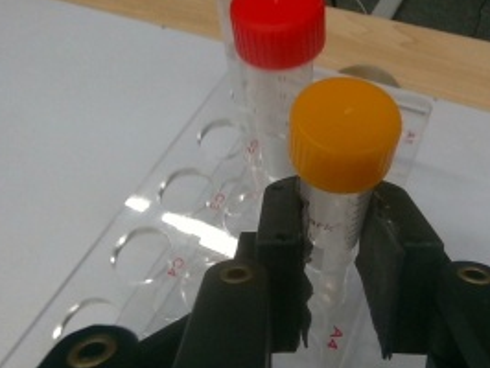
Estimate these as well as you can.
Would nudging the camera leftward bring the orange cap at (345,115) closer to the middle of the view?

no

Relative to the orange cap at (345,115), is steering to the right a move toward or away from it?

toward

